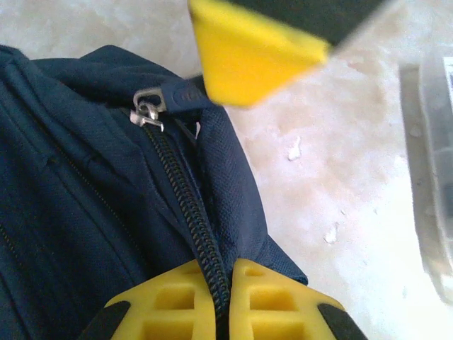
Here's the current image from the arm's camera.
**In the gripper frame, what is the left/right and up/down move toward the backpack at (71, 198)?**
5.9 cm left / 1.6 cm up

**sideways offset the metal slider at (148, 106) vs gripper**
2.6 cm left

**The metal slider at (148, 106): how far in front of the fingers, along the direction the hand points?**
Roughly 2.5 cm

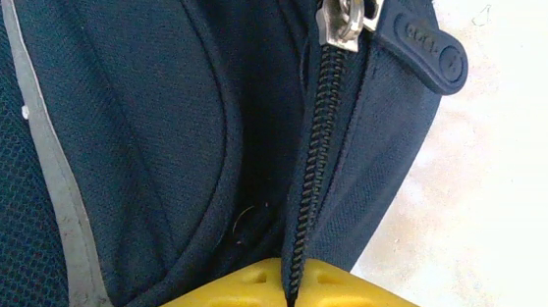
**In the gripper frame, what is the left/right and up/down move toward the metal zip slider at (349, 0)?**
1.1 cm right / 6.4 cm up

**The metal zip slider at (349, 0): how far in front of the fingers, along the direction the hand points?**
Roughly 0.9 cm

